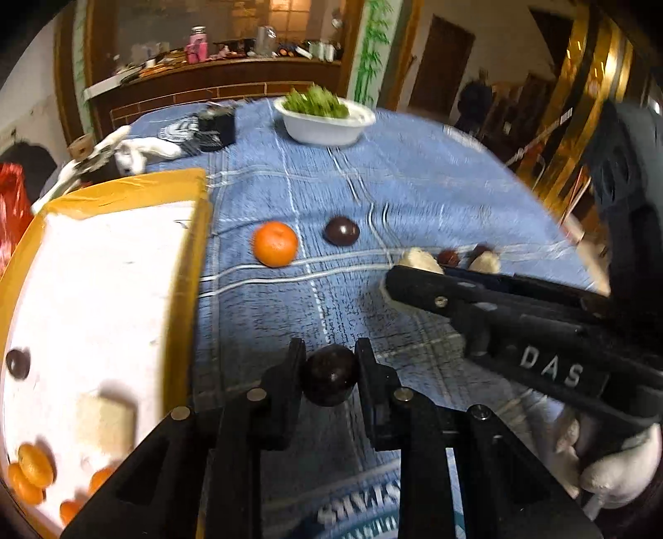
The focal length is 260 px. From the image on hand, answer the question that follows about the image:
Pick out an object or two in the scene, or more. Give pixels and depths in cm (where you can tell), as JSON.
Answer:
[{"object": "small dark fruit", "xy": [18, 364]}, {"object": "yellow-rimmed tray", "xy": [186, 299], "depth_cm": 13.0}, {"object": "dark round fruit", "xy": [330, 379], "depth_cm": 10.2}, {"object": "pale block", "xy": [105, 423]}]

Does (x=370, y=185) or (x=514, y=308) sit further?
(x=370, y=185)

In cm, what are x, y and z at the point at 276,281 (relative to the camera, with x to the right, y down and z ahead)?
(-3.7, 0.2, 17.5)

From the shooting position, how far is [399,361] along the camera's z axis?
0.153m

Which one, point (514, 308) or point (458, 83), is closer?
point (514, 308)

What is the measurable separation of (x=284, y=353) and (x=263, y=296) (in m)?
0.042

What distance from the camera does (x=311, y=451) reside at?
0.113 m

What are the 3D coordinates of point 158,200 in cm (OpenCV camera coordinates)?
(-15.9, -7.3, 19.0)

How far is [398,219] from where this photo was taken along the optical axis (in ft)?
0.789

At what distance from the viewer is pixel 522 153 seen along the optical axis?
1341mm

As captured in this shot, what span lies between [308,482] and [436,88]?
5053 mm

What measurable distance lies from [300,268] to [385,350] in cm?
8.3

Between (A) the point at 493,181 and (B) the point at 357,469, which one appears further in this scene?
(A) the point at 493,181

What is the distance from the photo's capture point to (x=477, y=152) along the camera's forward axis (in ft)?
1.461

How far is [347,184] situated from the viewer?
0.875 ft

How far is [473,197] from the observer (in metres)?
0.306

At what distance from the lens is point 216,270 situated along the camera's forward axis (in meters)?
0.173

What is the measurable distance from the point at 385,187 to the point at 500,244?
0.155 meters
